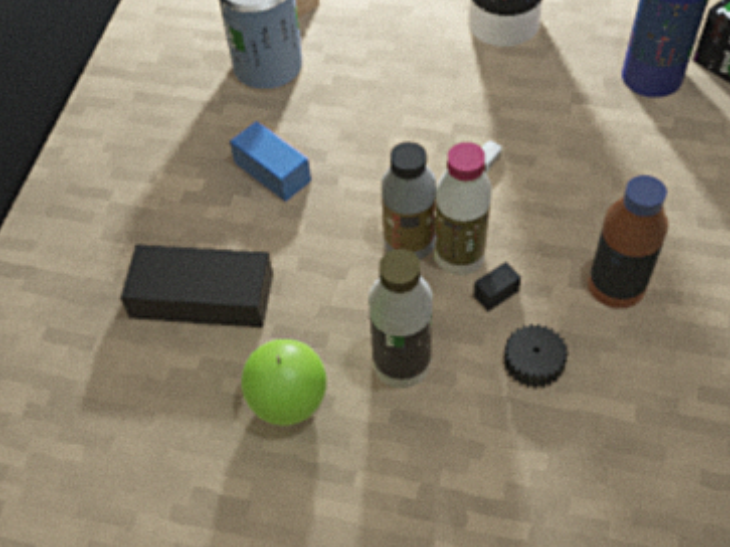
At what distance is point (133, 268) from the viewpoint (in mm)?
839

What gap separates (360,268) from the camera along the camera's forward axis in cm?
87.2

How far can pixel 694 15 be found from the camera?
2.919 feet

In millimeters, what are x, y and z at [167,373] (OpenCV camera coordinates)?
(-169, 85, 819)

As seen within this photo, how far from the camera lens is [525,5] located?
3.220ft

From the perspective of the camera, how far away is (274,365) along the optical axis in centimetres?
74.7

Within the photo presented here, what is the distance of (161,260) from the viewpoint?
0.842 metres

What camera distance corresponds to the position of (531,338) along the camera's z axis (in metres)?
0.800

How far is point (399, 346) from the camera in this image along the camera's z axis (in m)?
0.746

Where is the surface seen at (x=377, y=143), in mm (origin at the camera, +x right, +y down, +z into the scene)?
(11, -127, 954)

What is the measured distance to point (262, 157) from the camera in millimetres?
905

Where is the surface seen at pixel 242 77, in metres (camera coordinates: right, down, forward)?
(-0.127, -0.201, 0.995)
